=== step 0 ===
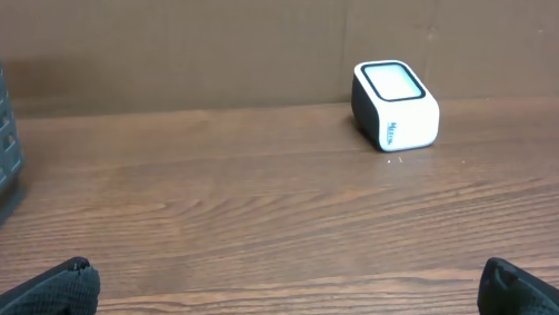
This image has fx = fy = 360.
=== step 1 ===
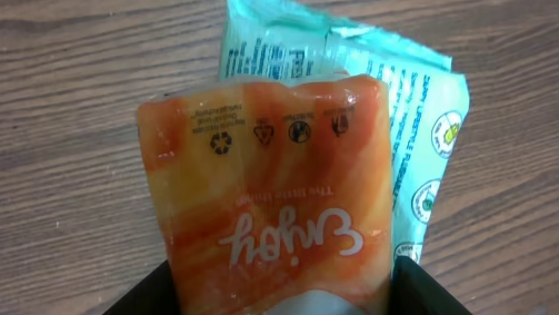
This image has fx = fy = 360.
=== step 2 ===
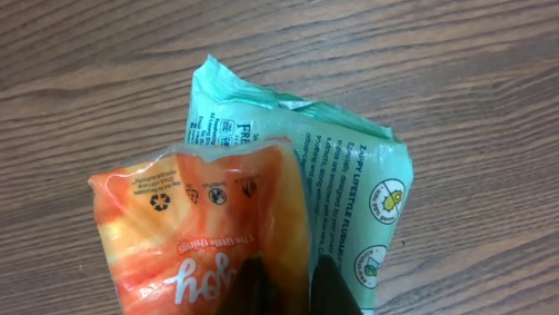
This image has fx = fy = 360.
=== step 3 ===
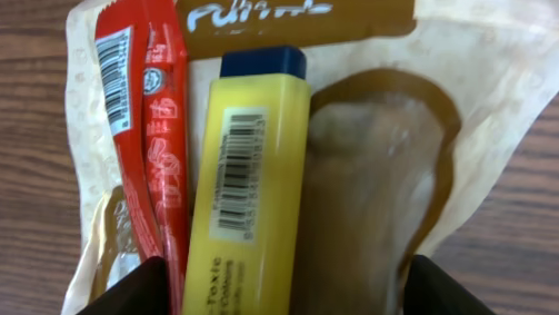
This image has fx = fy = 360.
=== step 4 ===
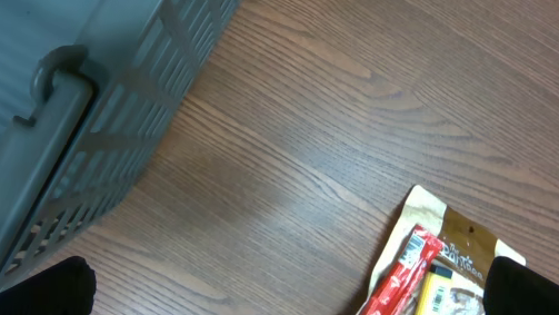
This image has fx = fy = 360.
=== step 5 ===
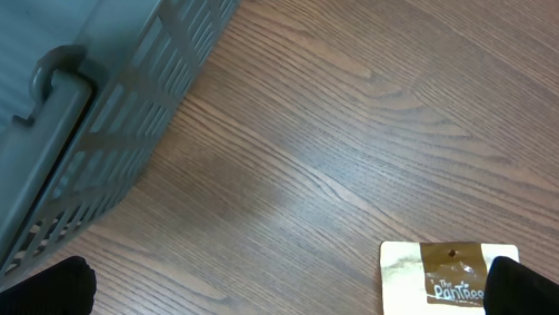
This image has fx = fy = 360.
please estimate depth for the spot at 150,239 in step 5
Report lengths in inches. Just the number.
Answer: 14.8
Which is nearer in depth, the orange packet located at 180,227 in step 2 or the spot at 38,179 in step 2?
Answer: orange packet located at 180,227 in step 2
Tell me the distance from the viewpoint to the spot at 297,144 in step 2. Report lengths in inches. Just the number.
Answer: 4.0
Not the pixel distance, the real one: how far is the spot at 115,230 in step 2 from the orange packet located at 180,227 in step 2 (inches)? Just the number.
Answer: 0.7
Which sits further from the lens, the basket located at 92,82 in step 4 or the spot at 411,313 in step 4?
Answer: spot at 411,313 in step 4
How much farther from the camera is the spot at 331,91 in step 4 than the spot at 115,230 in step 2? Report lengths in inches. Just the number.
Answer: 11.9
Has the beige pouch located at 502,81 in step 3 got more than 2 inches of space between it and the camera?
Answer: Yep
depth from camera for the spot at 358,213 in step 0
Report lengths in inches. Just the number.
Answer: 15.0
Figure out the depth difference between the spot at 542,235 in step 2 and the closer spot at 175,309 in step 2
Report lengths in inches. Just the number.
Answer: 4.8
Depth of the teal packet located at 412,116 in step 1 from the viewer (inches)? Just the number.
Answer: 3.7
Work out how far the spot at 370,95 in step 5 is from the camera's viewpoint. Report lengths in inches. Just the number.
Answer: 15.4
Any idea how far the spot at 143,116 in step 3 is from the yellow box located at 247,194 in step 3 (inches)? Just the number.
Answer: 1.6
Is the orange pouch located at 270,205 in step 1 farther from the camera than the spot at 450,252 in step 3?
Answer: Nope
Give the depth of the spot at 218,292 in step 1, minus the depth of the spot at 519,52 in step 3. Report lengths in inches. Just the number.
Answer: -1.2
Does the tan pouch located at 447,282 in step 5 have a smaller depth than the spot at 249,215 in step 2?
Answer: Nope
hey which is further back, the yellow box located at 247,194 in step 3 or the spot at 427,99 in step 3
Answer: spot at 427,99 in step 3
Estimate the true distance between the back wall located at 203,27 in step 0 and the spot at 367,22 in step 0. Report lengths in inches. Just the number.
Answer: 10.3
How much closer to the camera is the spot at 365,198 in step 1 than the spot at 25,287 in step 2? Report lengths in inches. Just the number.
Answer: 6.0
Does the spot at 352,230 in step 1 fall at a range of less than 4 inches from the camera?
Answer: Yep
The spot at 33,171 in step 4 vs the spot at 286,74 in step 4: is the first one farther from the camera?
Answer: Nope
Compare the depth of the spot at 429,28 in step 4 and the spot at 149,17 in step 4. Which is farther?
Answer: spot at 429,28 in step 4
